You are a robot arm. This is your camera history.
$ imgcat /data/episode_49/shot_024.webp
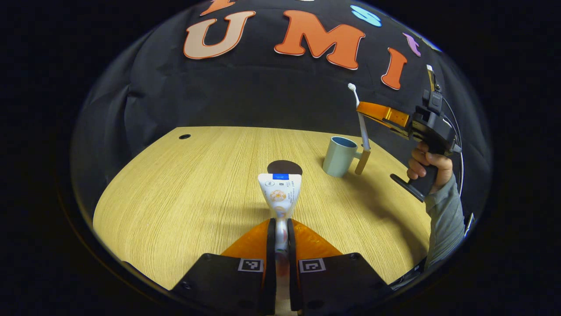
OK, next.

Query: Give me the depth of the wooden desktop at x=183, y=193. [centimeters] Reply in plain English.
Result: Along the camera's viewing axis, the wooden desktop at x=183, y=193 is 23.2 cm out.
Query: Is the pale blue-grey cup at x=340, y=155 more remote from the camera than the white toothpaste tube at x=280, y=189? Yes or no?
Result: Yes.
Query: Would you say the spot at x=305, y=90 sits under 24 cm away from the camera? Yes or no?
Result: No.
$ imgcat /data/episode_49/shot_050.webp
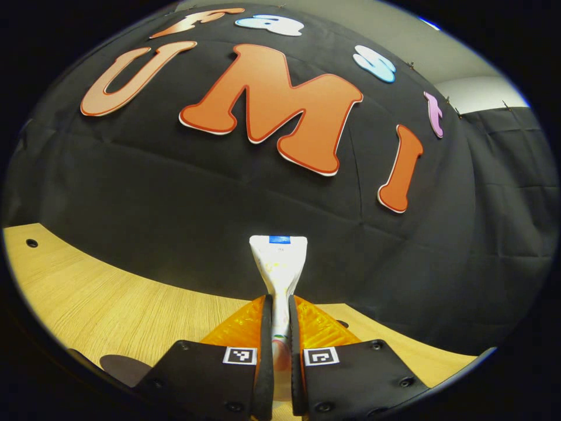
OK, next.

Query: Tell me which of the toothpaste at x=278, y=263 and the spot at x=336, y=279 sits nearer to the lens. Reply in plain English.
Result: Comparing the toothpaste at x=278, y=263 with the spot at x=336, y=279, the nearer to the camera is the toothpaste at x=278, y=263.
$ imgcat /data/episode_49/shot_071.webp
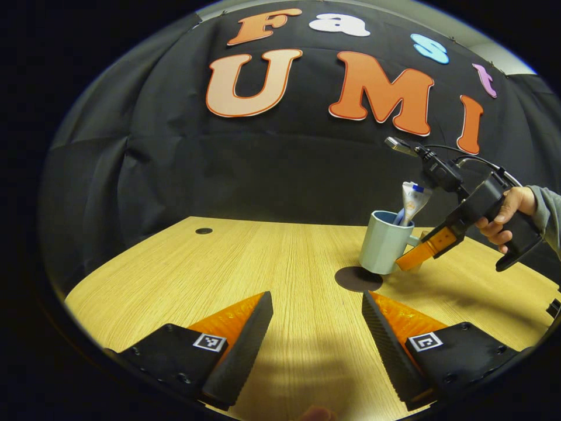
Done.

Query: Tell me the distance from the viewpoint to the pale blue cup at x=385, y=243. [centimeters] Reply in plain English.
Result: Seen from the camera, the pale blue cup at x=385, y=243 lies at a depth of 26.4 cm.
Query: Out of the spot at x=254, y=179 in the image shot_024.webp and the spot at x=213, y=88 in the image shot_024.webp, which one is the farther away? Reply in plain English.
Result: Out of the spot at x=254, y=179 in the image shot_024.webp and the spot at x=213, y=88 in the image shot_024.webp, the one further from the camera is the spot at x=213, y=88 in the image shot_024.webp.
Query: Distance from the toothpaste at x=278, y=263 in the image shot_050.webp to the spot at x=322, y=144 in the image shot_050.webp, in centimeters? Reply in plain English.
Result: The direct distance between the spot at x=322, y=144 in the image shot_050.webp and the toothpaste at x=278, y=263 in the image shot_050.webp works out to 35.2 cm.
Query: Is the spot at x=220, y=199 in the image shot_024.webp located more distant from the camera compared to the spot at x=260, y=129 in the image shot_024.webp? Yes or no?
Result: No.
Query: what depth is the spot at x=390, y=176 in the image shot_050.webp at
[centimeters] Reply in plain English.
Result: The estimated depth of the spot at x=390, y=176 in the image shot_050.webp from the camera is 46.7 cm.
